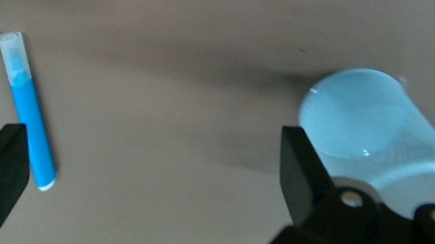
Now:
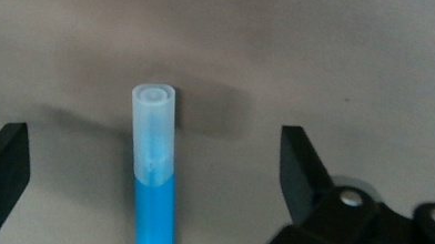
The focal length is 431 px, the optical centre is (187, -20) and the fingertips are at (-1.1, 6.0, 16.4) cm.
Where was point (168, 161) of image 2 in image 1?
[24, 71]
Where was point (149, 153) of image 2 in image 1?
[12, 68]
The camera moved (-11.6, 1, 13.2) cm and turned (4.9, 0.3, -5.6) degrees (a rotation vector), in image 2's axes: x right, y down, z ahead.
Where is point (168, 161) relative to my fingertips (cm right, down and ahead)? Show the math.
Match in image 1: (24, 71)
Lens distortion: small
Without the rotation = (24, 71) rotated by (-4.9, -0.3, 5.6) degrees = (8, 93)
Shift in x = 8 - 168 = -160 px
Pixels from centre = 8 - 187 = -179 px
Depth = (focal length * move right - pixels from centre * move ahead) / shift = (431 * (-11.6) - (-179) * 13.2) / (-160) = (-4999.6 - (-2362.8)) / (-160) = -2636.8 / (-160) = 16.5 cm
Right of the camera = (x - centre x) * depth / focal length = (168 - 187) * 16.5 / 431 = -0.7 cm
Down from the camera = (y - centre y) * depth / focal length = (161 - (-20)) * 16.5 / 431 = 6.9 cm
From the fingertips = (right, down, depth) - fingertips = (-0.7, 6.9, 16.5) - (-1.1, 6.0, 16.4) = (0.4, 0.9, 0.1) cm
Between the fingers? maybe
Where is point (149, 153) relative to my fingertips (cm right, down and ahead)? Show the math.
Match in image 1: (12, 68)
Lens distortion: small
Without the rotation = (12, 68) rotated by (-4.9, -0.3, 5.6) degrees = (-4, 89)
Shift in x = -4 - 149 = -153 px
Pixels from centre = -4 - 187 = -191 px
Depth = (focal length * move right - pixels from centre * move ahead) / shift = (431 * (-11.6) - (-191) * 13.2) / (-153) = (-4999.6 - (-2521.2)) / (-153) = -2478.4 / (-153) = 16.2 cm
Right of the camera = (x - centre x) * depth / focal length = (149 - 187) * 16.2 / 431 = -1.4 cm
Down from the camera = (y - centre y) * depth / focal length = (153 - (-20)) * 16.2 / 431 = 6.5 cm
From the fingertips = (right, down, depth) - fingertips = (-1.4, 6.5, 16.2) - (-1.1, 6.0, 16.4) = (-0.3, 0.5, -0.2) cm
Between the fingers? yes
